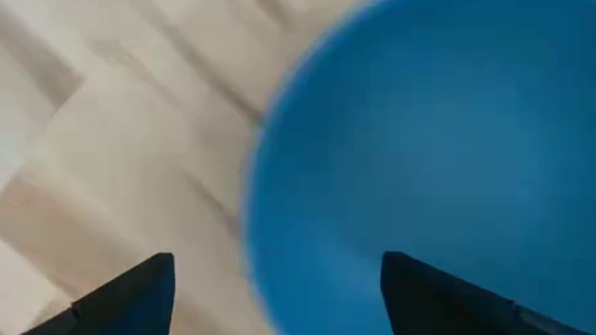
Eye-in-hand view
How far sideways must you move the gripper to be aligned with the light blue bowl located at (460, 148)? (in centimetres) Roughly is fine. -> It comes to 8cm right.
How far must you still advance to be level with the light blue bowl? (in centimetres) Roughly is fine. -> Roughly 8cm ahead of the tips.
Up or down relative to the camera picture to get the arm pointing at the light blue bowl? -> Move up in the image.
